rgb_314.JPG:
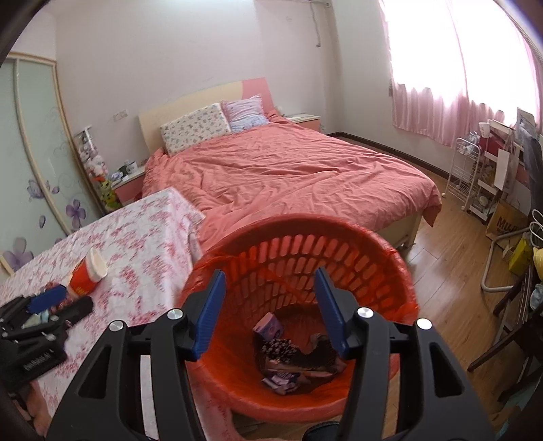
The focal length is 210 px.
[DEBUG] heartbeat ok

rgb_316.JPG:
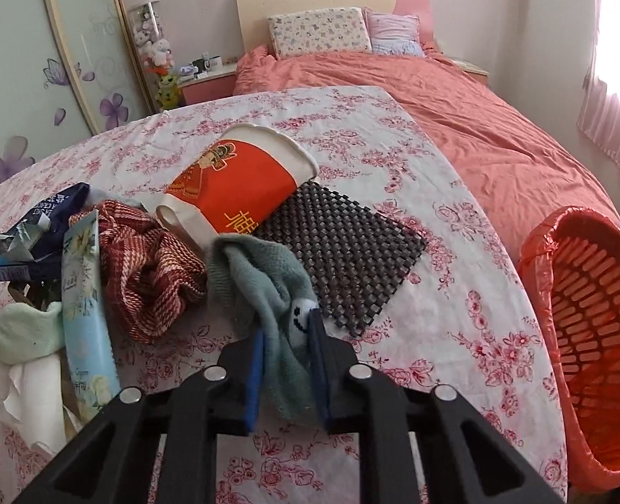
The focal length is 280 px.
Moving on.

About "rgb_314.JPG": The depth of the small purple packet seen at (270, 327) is 38 cm.
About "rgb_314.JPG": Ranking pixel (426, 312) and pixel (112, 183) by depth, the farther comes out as pixel (112, 183).
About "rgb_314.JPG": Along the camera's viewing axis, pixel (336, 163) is 102 cm out.
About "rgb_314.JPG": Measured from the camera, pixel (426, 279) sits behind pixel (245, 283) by 54 cm.
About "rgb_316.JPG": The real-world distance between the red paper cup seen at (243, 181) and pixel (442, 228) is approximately 13 cm.
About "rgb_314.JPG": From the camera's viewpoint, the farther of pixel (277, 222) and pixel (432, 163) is pixel (432, 163).
